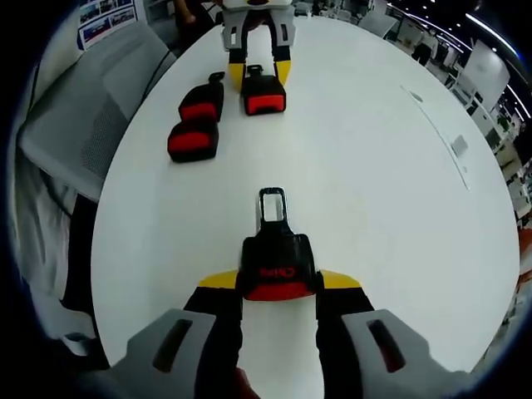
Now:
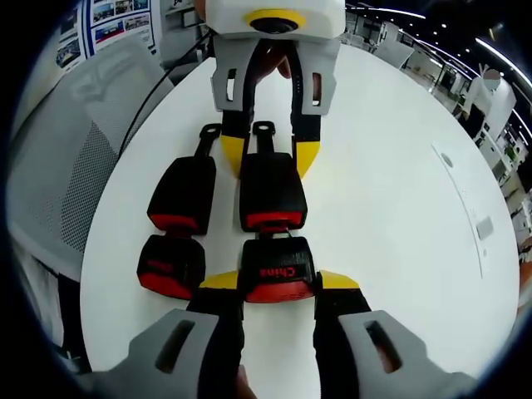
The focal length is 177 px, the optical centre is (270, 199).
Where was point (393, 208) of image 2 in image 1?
[355, 114]
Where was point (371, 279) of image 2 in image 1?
[339, 149]
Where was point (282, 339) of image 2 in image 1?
[273, 182]
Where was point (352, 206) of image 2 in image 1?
[319, 110]
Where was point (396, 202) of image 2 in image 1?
[358, 112]
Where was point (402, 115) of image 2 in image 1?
[370, 66]
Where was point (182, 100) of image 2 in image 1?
[186, 67]
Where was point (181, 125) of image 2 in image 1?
[189, 80]
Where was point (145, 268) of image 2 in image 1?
[175, 136]
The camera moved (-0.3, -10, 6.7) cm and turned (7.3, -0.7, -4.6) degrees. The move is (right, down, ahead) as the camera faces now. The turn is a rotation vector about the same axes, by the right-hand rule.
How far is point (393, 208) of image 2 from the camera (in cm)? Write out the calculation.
In image 1: (355, 114)
Lens distortion: too large to triangulate
Depth ≈ 17.3 cm
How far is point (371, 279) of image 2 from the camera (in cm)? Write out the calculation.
In image 1: (339, 149)
Lens distortion: too large to triangulate
Depth ≈ 12.9 cm
